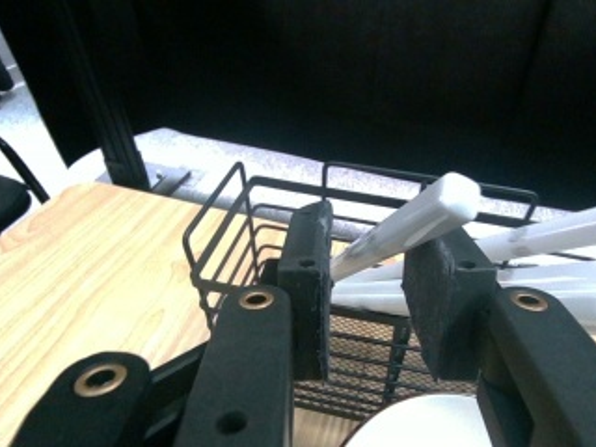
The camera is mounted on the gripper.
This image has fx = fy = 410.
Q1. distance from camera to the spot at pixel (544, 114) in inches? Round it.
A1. 38 inches

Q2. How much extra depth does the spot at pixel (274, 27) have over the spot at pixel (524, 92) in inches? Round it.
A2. 6 inches

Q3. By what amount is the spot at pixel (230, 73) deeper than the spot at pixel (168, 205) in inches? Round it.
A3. 32 inches

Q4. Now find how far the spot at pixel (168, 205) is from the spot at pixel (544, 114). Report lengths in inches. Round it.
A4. 38 inches

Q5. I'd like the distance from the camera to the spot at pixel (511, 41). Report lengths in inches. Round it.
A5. 36 inches

